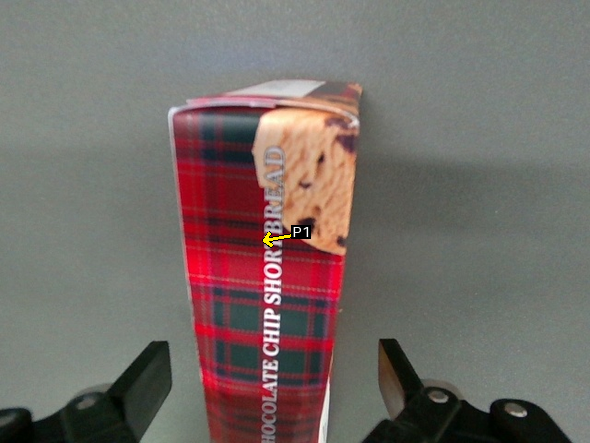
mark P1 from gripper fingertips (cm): 10
